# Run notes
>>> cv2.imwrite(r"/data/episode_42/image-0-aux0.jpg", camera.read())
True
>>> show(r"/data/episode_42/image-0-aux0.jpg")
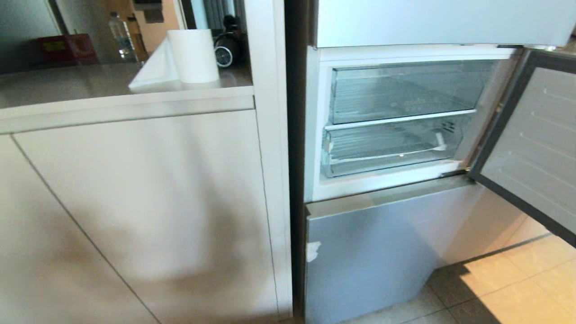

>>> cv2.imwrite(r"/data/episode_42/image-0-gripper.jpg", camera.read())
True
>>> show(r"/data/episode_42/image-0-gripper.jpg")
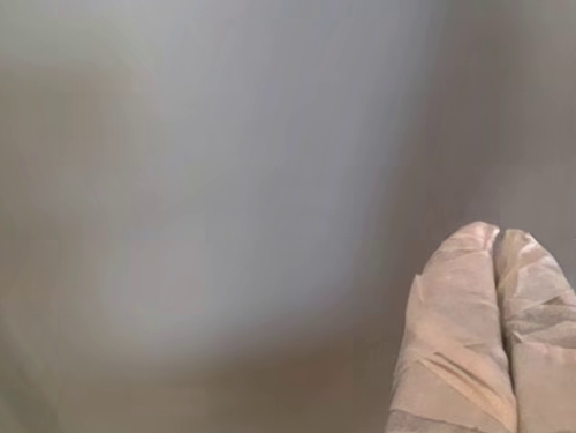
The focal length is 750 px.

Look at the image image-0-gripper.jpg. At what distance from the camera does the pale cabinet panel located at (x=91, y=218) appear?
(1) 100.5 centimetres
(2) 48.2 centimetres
2
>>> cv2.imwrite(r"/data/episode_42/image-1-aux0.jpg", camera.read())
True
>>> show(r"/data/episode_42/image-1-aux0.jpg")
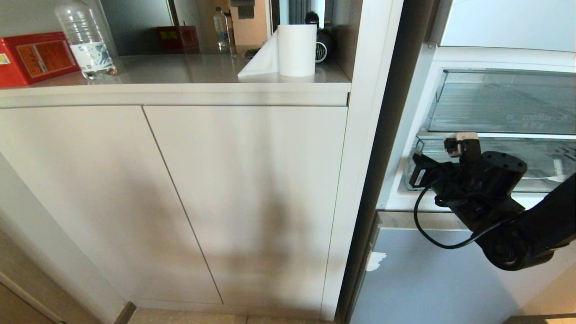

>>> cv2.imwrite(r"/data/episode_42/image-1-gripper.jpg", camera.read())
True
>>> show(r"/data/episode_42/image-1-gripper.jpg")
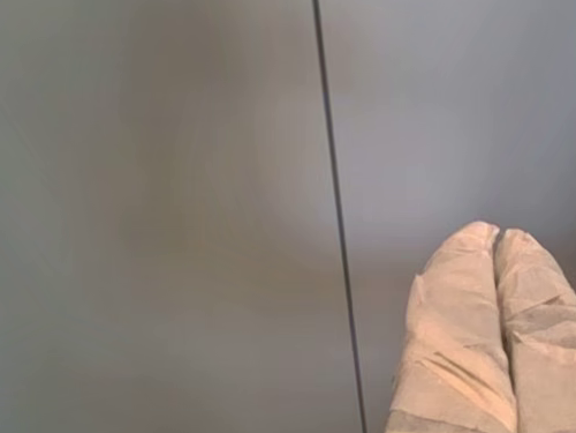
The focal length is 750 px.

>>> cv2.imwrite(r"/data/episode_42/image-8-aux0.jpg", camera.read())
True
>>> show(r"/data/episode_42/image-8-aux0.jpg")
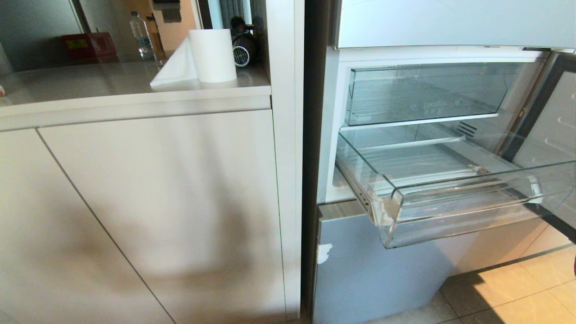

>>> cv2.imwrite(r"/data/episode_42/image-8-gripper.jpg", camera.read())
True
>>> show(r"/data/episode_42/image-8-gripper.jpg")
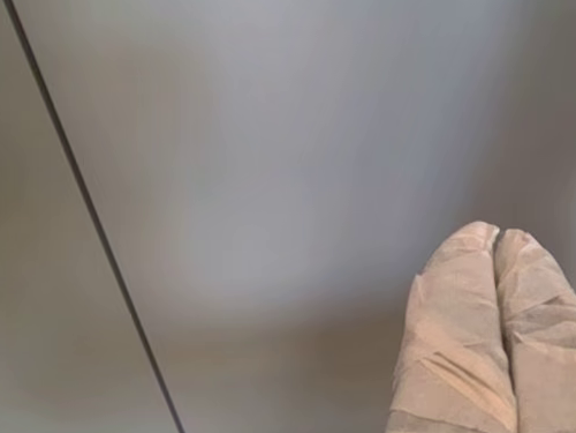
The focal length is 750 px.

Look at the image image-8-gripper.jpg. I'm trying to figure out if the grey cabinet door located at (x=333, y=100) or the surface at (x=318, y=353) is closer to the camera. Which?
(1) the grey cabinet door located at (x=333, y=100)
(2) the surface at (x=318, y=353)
1
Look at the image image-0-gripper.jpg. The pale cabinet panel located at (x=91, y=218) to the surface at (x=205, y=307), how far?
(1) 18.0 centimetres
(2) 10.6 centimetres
2
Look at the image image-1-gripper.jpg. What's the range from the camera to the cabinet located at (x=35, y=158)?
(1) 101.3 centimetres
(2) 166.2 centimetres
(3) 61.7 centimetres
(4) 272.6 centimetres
3
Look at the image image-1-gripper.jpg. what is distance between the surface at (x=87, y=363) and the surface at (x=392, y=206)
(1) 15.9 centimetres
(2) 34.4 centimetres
2
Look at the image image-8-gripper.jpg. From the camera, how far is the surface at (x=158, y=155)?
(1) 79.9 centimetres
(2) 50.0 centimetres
2
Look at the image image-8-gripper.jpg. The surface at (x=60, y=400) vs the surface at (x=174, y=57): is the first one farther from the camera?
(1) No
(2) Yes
2
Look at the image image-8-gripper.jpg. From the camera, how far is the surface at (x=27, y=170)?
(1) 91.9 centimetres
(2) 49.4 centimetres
2
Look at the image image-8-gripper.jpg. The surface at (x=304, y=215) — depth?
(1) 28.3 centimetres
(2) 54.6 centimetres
2
